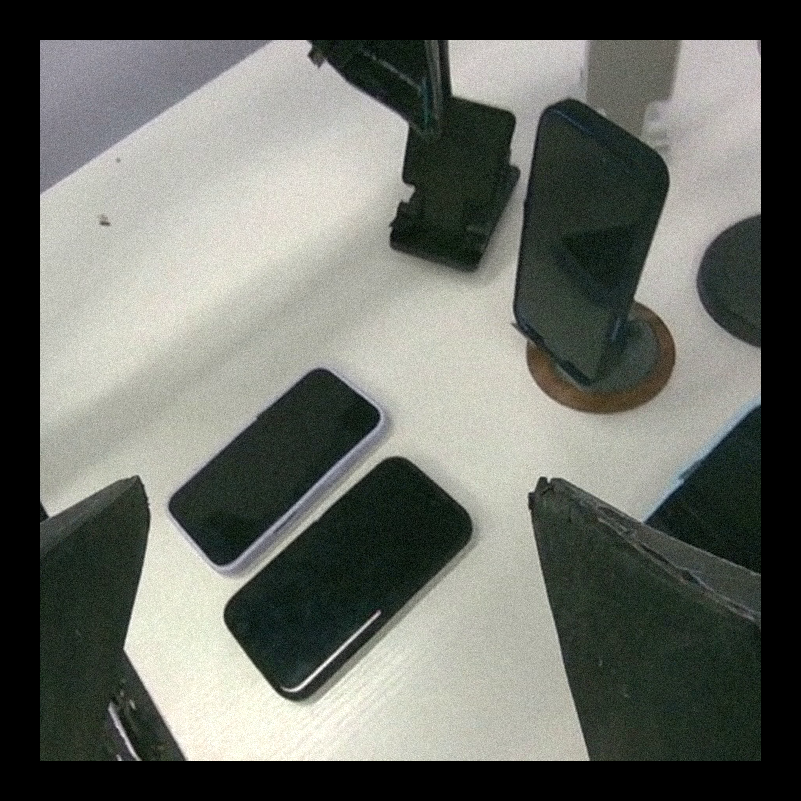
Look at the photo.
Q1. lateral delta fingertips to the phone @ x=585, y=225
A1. 118mm to the right

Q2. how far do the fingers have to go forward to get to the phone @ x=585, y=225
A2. 197mm

